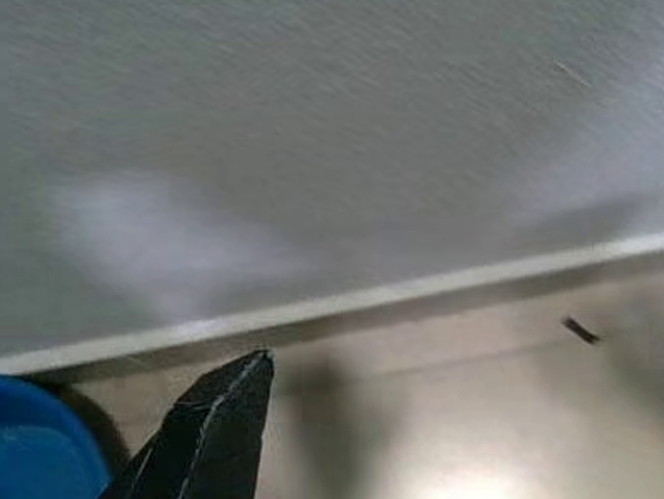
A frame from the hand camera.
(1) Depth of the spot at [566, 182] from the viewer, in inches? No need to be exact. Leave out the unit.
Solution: 18
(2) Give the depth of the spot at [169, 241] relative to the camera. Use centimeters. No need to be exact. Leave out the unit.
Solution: 46
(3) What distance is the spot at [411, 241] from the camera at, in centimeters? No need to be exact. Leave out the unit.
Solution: 53
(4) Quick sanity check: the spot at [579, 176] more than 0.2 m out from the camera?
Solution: yep
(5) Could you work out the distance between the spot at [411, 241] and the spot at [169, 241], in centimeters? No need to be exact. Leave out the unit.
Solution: 19
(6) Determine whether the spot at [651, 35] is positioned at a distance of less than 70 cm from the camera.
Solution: yep
